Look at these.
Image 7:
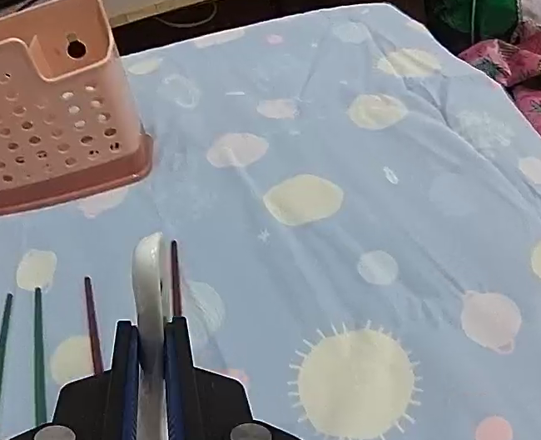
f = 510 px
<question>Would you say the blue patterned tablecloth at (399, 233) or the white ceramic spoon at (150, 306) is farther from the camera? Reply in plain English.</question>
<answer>The blue patterned tablecloth, I'd say.</answer>
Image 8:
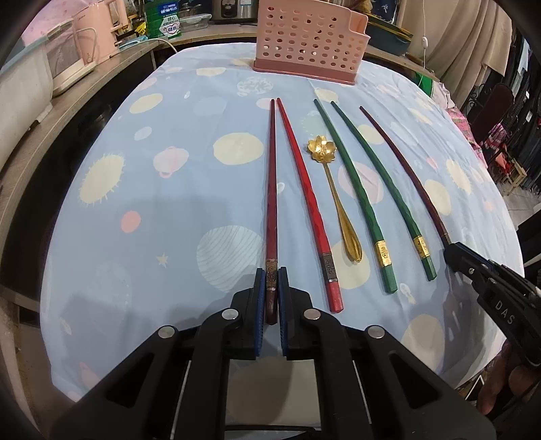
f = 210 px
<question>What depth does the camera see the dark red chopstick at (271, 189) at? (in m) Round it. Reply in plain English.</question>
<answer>I'd estimate 0.16m.</answer>
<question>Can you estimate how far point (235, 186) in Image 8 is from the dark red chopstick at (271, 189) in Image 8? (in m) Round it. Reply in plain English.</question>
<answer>Somewhere around 0.03m.</answer>
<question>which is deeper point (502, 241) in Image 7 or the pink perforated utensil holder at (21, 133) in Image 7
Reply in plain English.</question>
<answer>The farther one is the pink perforated utensil holder at (21, 133) in Image 7.</answer>
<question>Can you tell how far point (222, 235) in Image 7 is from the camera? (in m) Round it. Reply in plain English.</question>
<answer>About 0.34m.</answer>
